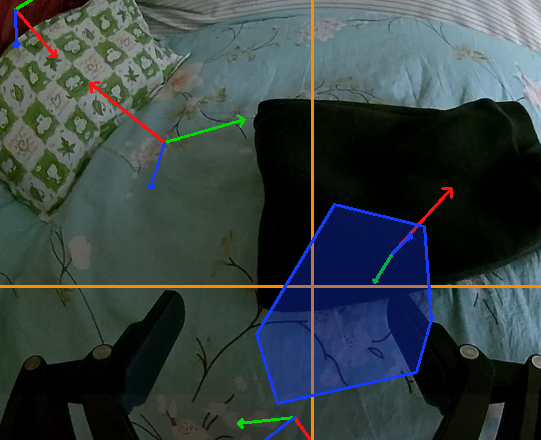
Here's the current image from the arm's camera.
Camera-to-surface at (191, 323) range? 18.7 cm
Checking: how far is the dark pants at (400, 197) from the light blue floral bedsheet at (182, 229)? 17.6 cm
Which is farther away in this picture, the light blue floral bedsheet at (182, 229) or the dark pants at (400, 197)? the light blue floral bedsheet
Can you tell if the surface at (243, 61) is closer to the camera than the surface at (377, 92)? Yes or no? no
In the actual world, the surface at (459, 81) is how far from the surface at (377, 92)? 13.2 cm
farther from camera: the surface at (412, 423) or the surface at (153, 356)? the surface at (412, 423)
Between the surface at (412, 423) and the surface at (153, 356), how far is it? 15.2 cm
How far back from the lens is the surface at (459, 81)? 28.2 cm
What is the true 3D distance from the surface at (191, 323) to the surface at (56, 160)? 27.2 cm
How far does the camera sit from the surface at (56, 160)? 27.1 cm
